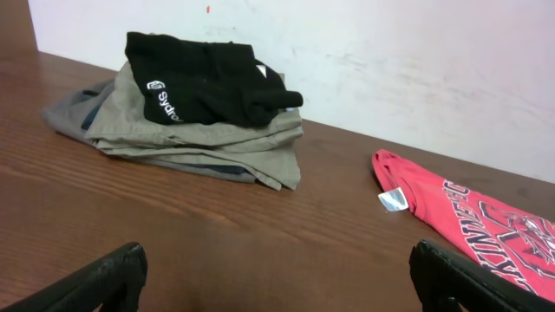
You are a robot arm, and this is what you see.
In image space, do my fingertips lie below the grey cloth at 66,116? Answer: Yes.
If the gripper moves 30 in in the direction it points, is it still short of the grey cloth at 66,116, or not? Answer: no
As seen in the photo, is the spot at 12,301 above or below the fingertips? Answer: In the photo, the spot at 12,301 is below the fingertips.
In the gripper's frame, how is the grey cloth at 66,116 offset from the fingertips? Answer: The gripper should go 0.283 m to the left, 0.043 m down and 0.284 m forward.
